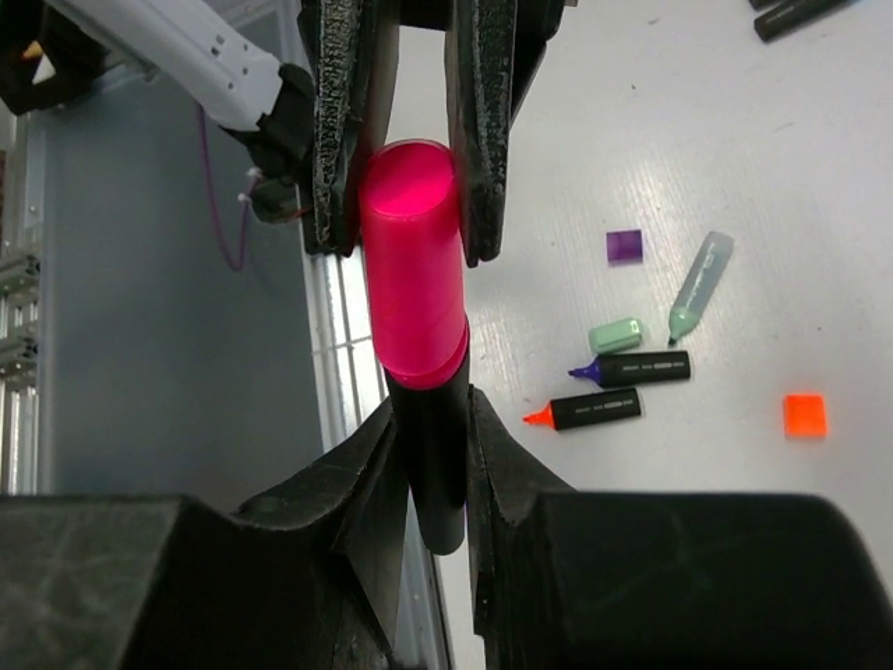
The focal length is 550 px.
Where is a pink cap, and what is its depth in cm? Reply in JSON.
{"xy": [408, 189], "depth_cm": 8.0}
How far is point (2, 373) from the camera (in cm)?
72.4
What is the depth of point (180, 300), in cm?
65.9
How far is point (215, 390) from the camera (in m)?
0.614
